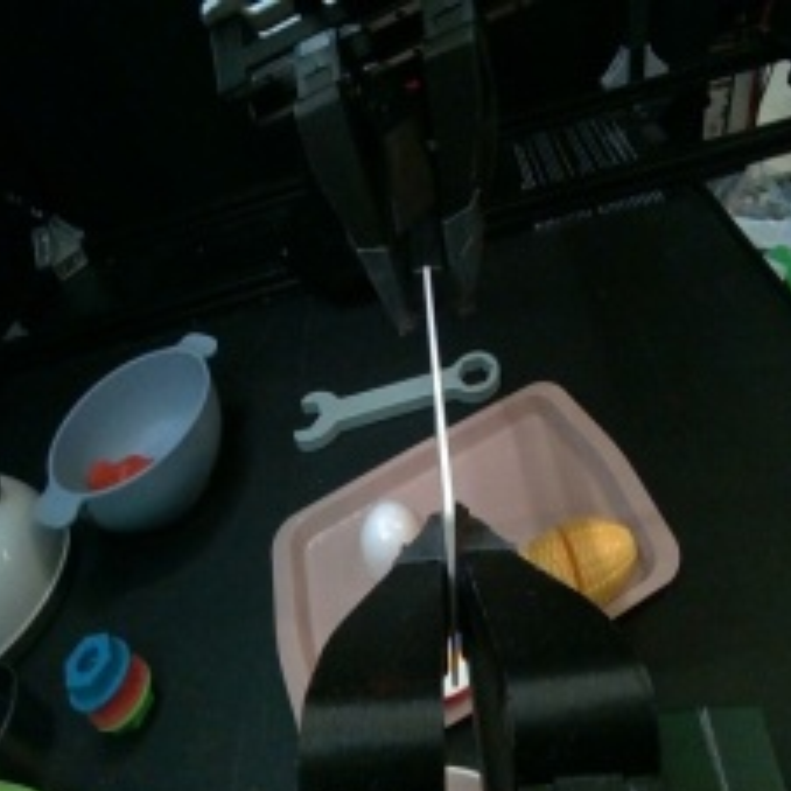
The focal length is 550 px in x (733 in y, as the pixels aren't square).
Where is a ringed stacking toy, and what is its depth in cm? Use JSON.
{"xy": [110, 684], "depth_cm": 30.4}
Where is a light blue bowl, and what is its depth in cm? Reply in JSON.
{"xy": [162, 407], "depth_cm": 45.1}
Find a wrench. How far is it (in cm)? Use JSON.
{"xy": [474, 379], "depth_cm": 44.4}
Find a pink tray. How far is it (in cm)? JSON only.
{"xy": [530, 463], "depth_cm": 38.3}
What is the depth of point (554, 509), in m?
0.359
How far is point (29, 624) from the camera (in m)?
0.362
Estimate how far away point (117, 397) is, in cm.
43.7
